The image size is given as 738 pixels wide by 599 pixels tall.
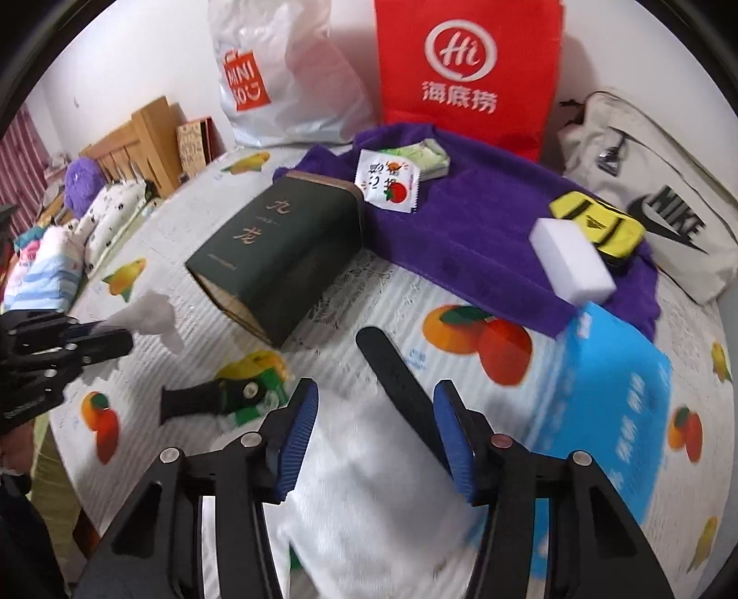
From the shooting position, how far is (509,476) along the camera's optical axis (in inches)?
2.40

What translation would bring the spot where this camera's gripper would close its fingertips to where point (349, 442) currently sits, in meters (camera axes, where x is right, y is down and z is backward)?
(-0.016, 0.041, -0.028)

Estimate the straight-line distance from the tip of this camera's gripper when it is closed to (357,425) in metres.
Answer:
0.048

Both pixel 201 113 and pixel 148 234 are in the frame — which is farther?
pixel 201 113

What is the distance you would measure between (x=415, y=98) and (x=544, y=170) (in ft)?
0.627

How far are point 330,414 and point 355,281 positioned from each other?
0.343 feet

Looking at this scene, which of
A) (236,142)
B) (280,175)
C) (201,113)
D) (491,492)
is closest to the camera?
(491,492)

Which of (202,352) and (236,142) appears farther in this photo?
(236,142)

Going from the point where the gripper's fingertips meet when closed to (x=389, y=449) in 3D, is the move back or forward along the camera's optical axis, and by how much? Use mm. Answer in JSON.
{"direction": "forward", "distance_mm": 25}

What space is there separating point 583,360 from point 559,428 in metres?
0.041

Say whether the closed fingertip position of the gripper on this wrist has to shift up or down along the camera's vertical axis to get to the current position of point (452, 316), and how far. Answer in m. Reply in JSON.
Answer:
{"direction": "up", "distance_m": 0.034}

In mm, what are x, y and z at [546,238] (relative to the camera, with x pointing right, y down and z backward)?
(148, -64, -206)

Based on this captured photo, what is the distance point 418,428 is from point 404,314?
82 mm

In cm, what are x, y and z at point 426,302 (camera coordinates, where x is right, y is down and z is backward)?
(3.9, -0.8, -20.9)

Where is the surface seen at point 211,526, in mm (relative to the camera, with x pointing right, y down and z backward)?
(-103, 135, -119)

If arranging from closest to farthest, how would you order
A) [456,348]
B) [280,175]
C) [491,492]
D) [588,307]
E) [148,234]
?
[491,492], [588,307], [456,348], [280,175], [148,234]

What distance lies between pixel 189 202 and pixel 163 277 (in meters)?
0.147

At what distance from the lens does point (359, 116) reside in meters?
0.343

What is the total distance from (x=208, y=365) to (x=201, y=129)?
73.9 centimetres

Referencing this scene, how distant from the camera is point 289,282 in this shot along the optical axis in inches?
6.65

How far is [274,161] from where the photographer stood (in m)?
0.350

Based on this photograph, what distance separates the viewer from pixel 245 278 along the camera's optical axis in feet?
0.489

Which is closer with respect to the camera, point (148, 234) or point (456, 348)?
point (456, 348)

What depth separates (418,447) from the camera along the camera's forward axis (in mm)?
155

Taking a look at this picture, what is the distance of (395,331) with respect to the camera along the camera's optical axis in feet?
0.649

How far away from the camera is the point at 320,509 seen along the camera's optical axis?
131mm

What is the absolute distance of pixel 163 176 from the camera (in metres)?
0.645
